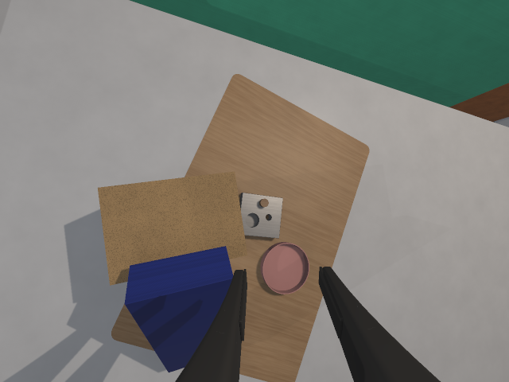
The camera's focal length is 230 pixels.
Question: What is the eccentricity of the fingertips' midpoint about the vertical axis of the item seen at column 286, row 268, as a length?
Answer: 107 millimetres

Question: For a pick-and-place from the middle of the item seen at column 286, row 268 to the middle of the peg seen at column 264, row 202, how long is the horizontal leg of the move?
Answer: 110 millimetres

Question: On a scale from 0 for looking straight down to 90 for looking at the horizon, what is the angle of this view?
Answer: 15 deg

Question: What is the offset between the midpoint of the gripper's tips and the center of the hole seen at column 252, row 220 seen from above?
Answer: 42 millimetres

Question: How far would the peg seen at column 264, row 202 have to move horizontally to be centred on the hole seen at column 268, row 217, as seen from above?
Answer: 24 millimetres

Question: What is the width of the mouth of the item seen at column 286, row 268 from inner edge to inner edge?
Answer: 77 millimetres

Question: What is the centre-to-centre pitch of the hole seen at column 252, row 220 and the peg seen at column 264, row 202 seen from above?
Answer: 32 millimetres

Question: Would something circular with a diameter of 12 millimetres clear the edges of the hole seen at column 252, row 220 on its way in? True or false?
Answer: true

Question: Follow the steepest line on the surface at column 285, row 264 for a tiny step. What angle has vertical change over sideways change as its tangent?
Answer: 0 deg

